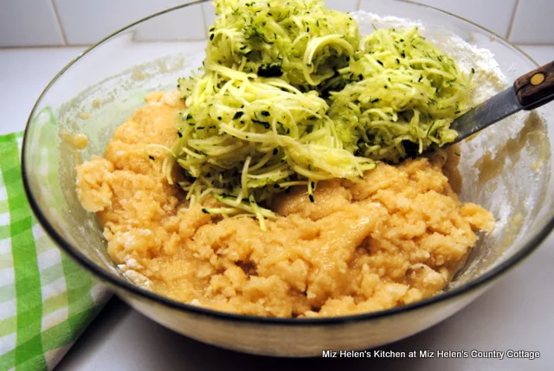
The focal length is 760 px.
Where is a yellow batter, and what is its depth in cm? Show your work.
Position in the image: (295, 248)
Endpoints: (84, 207), (465, 255)
Size in pixels = √((465 - 84)² + (255 - 207)²) = 384 px
True size ≈ 19.0 cm
Distance = focal length · true size / size in pixels = 760 · 19.0 / 384 = 37.6 cm
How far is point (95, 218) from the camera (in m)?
0.406
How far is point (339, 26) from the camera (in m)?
0.416
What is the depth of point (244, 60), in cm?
40.7
